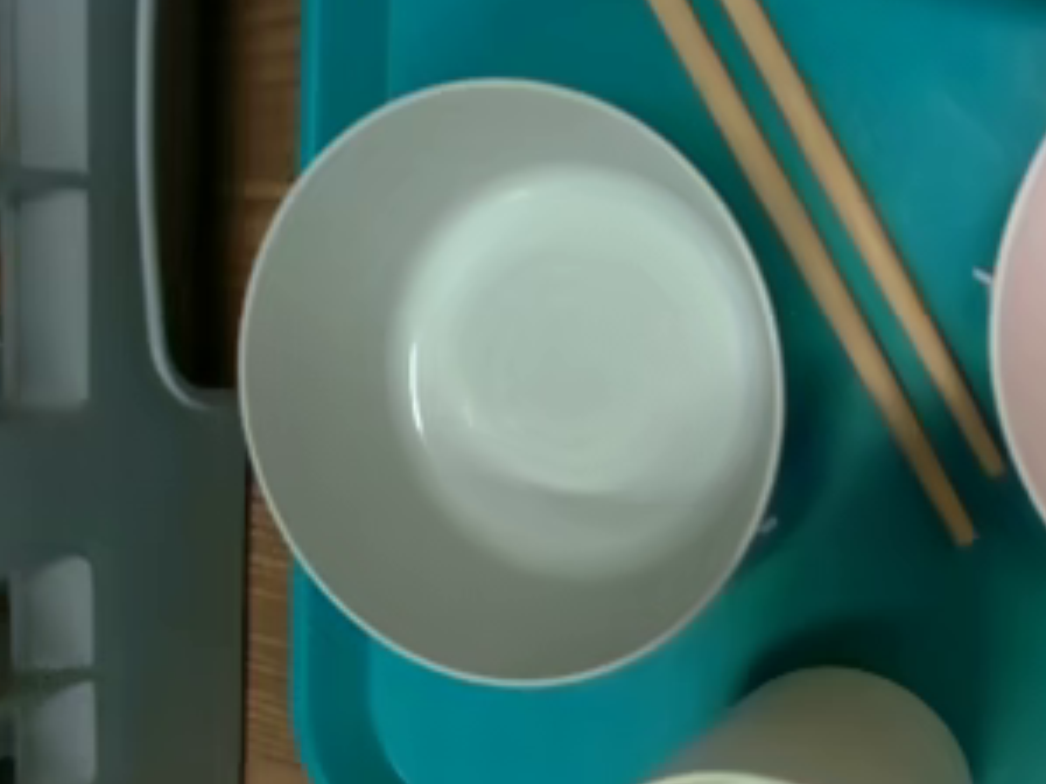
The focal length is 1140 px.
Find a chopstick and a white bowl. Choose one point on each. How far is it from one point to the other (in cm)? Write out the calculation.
Chopstick: pixel (865, 344), depth ~ 24.0 cm
White bowl: pixel (516, 362), depth ~ 27.3 cm
Offset across the image ~ 7.6 cm
Depth offset = 27.3 - 24.0 = 3.3 cm
Total distance = sqrt(offset across the image**2 + depth offset**2) = sqrt(7.6**2 + 3.3**2) = 8.3 cm
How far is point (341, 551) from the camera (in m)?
0.257
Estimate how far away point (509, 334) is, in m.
0.273
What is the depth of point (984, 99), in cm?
22.6
